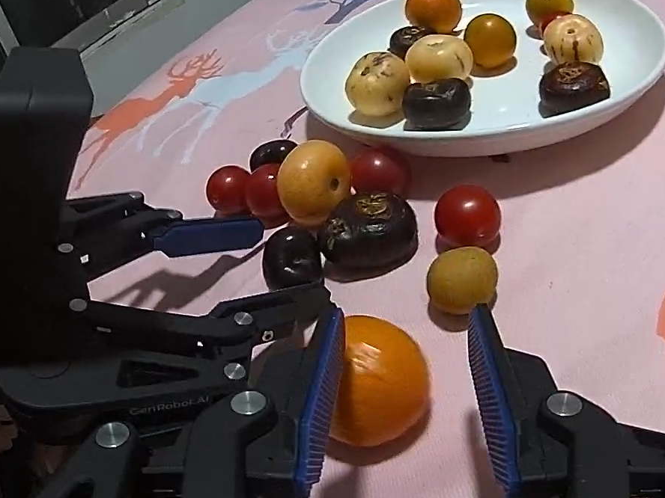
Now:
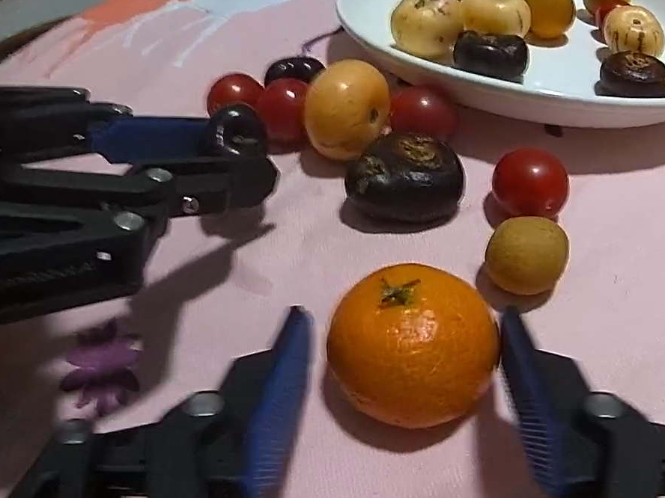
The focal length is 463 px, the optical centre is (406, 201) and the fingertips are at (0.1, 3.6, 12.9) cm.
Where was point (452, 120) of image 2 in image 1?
[403, 172]
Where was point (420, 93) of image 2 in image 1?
[374, 154]
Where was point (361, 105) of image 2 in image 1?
[319, 179]
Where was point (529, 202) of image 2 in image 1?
[465, 233]
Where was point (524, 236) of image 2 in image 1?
[450, 268]
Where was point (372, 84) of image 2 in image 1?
[327, 160]
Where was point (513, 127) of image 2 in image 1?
[461, 164]
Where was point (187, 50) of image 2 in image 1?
[191, 145]
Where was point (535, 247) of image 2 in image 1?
[459, 275]
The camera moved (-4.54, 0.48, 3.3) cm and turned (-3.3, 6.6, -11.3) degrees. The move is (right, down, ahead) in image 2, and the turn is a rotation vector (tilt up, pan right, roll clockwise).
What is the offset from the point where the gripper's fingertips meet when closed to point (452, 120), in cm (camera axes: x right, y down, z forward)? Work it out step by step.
In image 1: (403, 172)
Lens distortion: small
Corrected for the turn = (403, 172) rotated by (3.3, -6.6, 11.3) degrees = (358, 140)
Shift in x = 358 - 452 = -94 px
Pixels from centre = 358 - 406 = -48 px
Depth = (focal length × move right - pixels from centre × move ahead) / shift = (463 × (-4.54) - (-48) × 3.3) / (-94) = (-2102.02 - (-158.4)) / (-94) = -1943.62 / (-94) = 20.7 cm
Right of the camera = (x - centre x) × depth / focal length = (452 - 406) × 20.7 / 463 = 2.1 cm
Down from the camera = (y - centre y) × depth / focal length = (120 - 201) × 20.7 / 463 = -3.6 cm
From the fingertips = (right, down, depth) - fingertips = (2.1, -3.6, 20.7) - (0.1, 3.6, 12.9) = (2.0, -7.2, 7.8) cm
Is that point where the fingertips would close? no
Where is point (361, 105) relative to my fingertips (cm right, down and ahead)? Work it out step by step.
In image 1: (319, 179)
Lens distortion: small
Corrected for the turn = (319, 179) rotated by (3.3, -6.6, 11.3) degrees = (271, 129)
Shift in x = 271 - 361 = -90 px
Pixels from centre = 271 - 406 = -135 px
Depth = (focal length × move right - pixels from centre × move ahead) / shift = (463 × (-4.54) - (-135) × 3.3) / (-90) = (-2102.02 - (-445.5)) / (-90) = -1656.52 / (-90) = 18.4 cm
Right of the camera = (x - centre x) × depth / focal length = (361 - 406) × 18.4 / 463 = -1.8 cm
Down from the camera = (y - centre y) × depth / focal length = (105 - 201) × 18.4 / 463 = -3.8 cm
From the fingertips = (right, down, depth) - fingertips = (-1.8, -3.8, 18.4) - (0.1, 3.6, 12.9) = (-1.9, -7.4, 5.5) cm
Is that point where the fingertips would close? no
